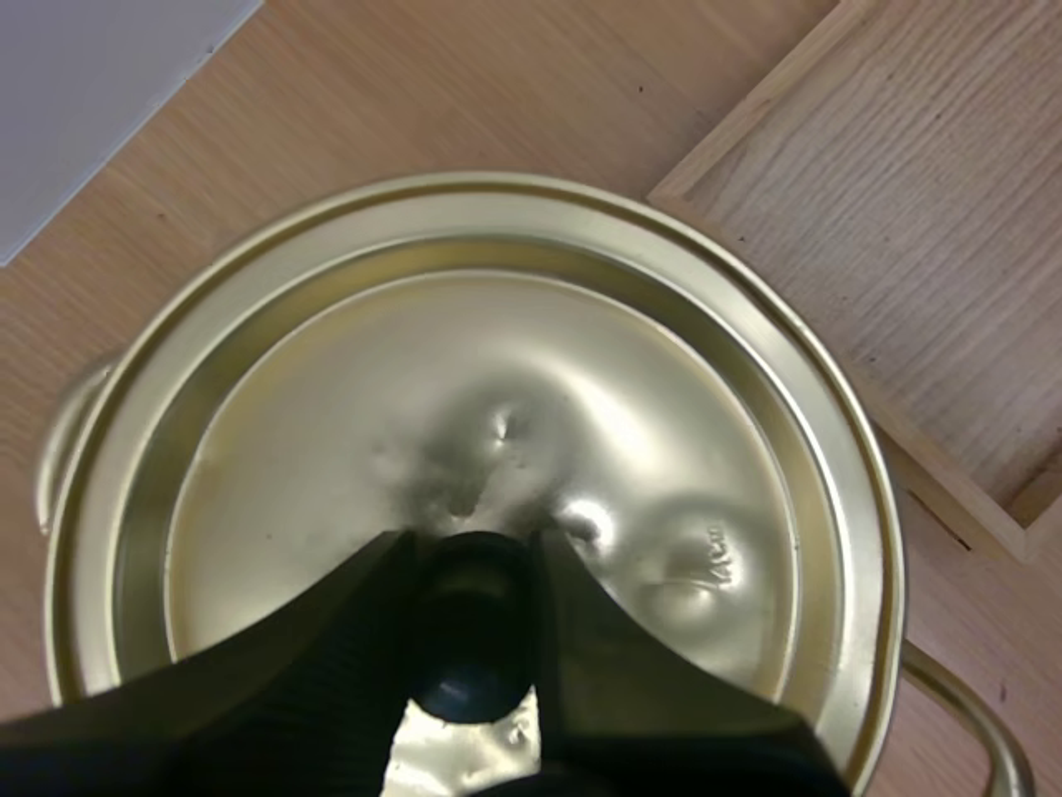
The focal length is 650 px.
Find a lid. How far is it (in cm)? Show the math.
Location: (448, 352)
Edges: (93, 415), (892, 503)
Apparent span = √((892 - 93)² + (503 - 415)²) = 804 px
Actual span ≈ 16.3 cm
Depth = focal length · actual span / apparent span = 650 · 16.3 / 804 = 13.2 cm
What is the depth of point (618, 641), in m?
0.08
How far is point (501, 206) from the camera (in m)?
0.13
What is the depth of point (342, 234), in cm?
13.2
